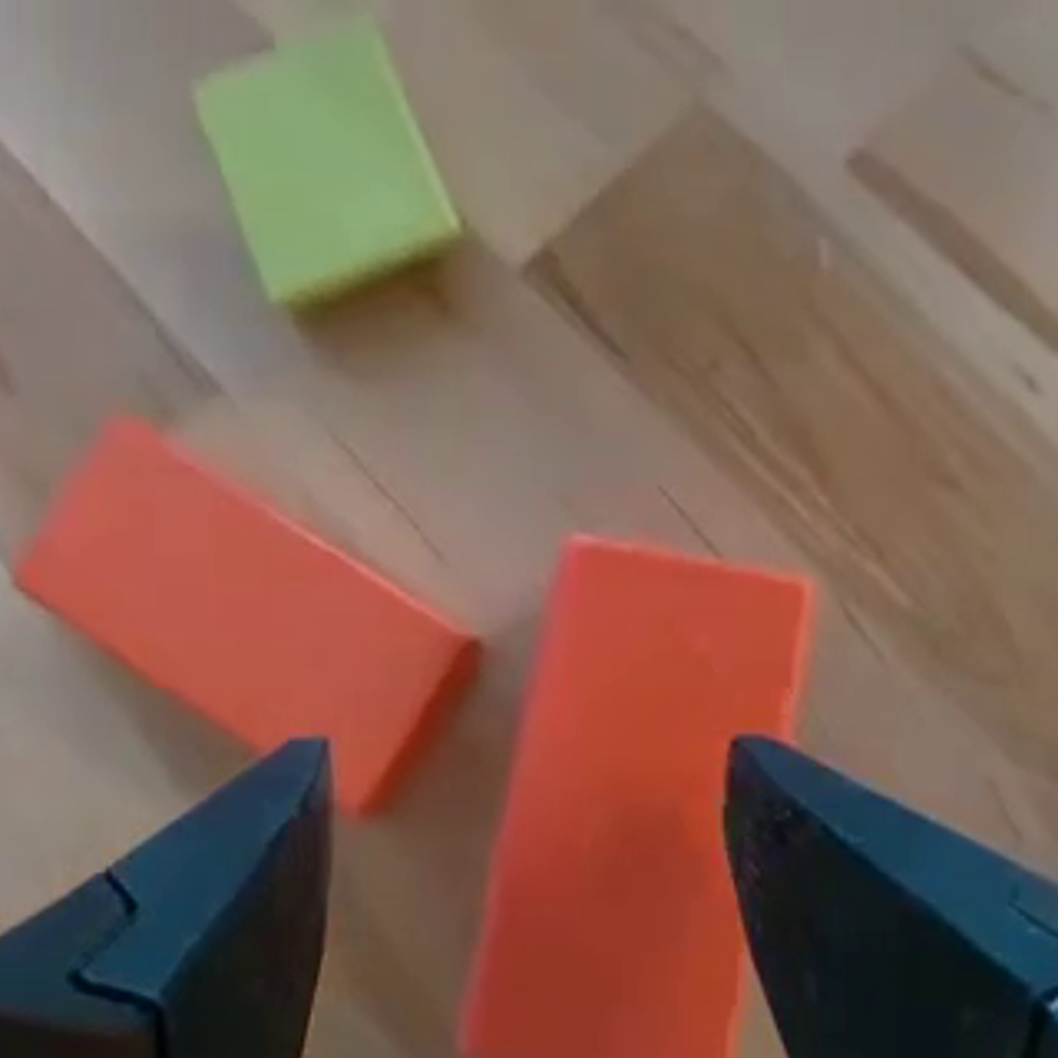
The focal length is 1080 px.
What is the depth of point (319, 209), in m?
0.148
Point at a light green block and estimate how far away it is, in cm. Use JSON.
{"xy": [328, 160], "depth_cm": 14.9}
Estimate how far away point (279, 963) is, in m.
0.084
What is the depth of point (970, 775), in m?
0.140
